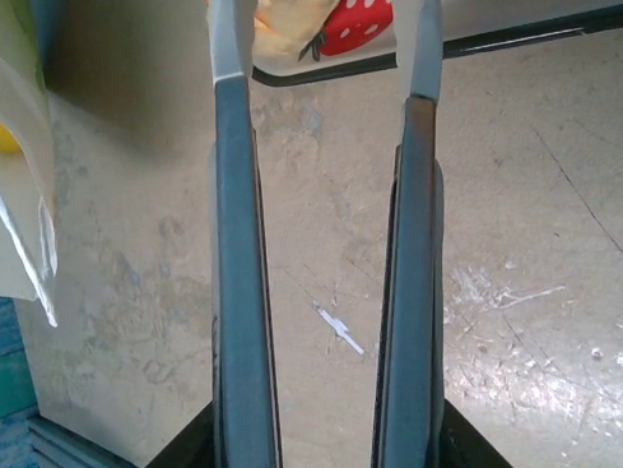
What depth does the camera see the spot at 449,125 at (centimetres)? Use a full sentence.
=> The spot at 449,125 is at a depth of 19.2cm.
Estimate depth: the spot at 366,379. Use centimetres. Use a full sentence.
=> From where the picture was taken, the spot at 366,379 is about 24.3cm away.
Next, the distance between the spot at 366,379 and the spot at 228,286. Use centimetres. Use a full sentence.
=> In the real scene, the spot at 366,379 and the spot at 228,286 are separated by 18.0cm, point to point.
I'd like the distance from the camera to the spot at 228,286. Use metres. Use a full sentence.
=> The camera sees the spot at 228,286 at a depth of 0.079m.
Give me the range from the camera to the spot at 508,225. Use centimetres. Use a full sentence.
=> The z-distance from the camera to the spot at 508,225 is 18.3cm.
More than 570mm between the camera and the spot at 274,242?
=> No.
